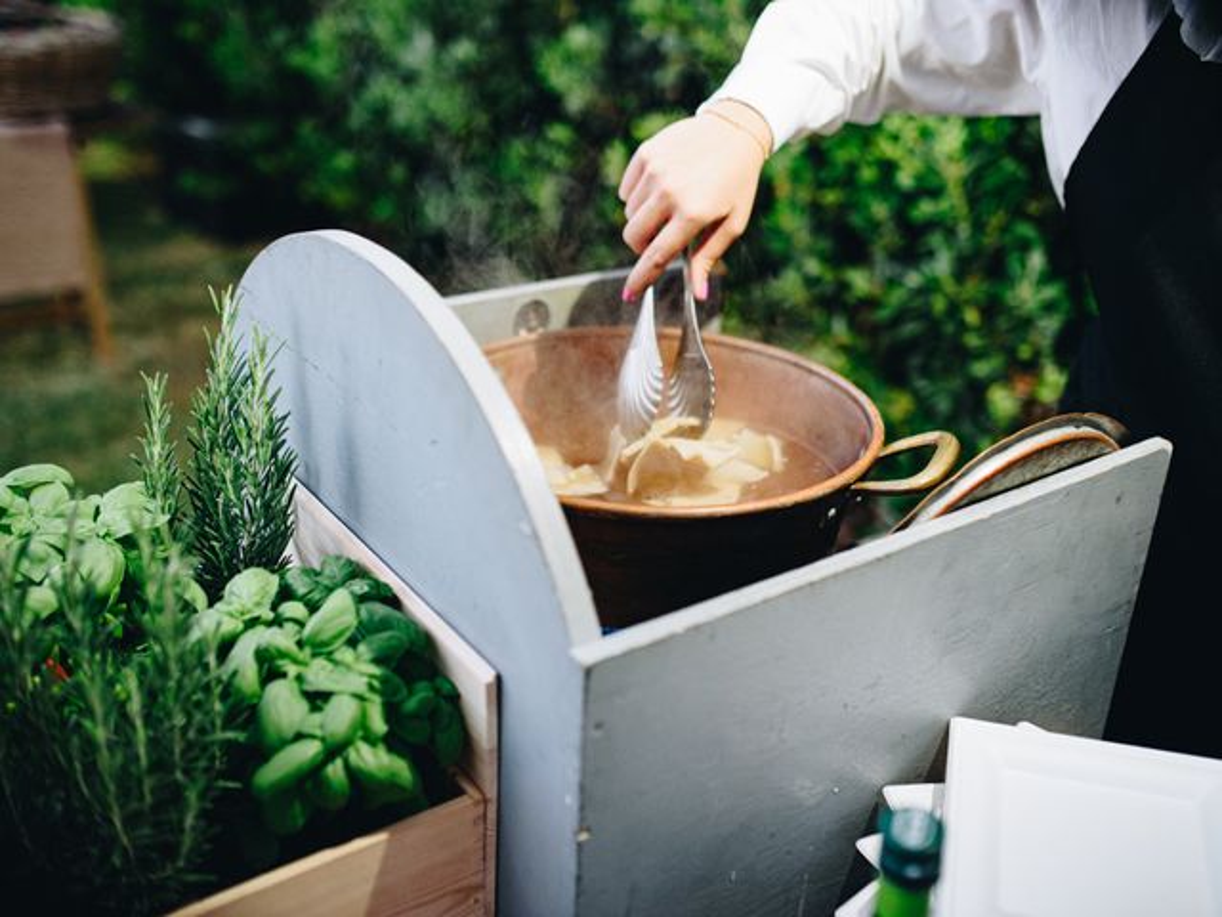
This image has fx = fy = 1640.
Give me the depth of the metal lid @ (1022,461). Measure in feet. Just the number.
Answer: 4.2
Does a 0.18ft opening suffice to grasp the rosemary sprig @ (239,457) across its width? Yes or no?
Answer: No.
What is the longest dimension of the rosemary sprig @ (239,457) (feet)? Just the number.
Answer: 0.8
